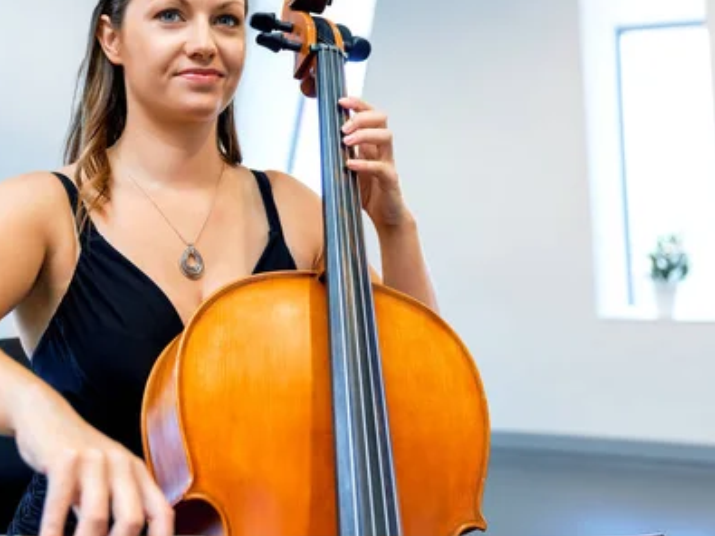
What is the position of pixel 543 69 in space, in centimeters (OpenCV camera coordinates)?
(91, -97, 524)

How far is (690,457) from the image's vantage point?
5.07m

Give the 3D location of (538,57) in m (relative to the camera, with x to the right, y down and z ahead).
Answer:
(0.89, -1.04, 5.25)

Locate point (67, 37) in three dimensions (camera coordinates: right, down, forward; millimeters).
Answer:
(-1649, -1315, 5931)

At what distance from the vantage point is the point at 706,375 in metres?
5.03

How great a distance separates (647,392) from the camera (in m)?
5.13

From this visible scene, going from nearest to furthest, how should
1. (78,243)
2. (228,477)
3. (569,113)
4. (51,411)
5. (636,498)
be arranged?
(51,411) → (228,477) → (78,243) → (636,498) → (569,113)

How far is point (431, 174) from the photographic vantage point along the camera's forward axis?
5461 millimetres

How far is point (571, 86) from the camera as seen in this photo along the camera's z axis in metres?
5.20

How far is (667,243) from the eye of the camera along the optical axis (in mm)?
5319

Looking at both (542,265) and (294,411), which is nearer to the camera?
(294,411)

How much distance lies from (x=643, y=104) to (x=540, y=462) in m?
1.87

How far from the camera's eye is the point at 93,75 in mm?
1369

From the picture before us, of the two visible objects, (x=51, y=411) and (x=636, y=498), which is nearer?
(x=51, y=411)

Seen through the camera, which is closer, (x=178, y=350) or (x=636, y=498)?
(x=178, y=350)

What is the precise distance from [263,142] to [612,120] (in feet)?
6.28

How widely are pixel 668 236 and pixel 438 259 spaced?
1.15 metres

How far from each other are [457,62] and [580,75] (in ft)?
2.03

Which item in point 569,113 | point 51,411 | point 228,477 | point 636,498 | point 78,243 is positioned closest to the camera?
point 51,411

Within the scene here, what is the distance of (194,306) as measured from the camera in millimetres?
1238

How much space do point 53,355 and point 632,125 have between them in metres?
4.64

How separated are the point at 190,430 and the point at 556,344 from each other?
447 cm

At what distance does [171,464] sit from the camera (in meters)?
1.02
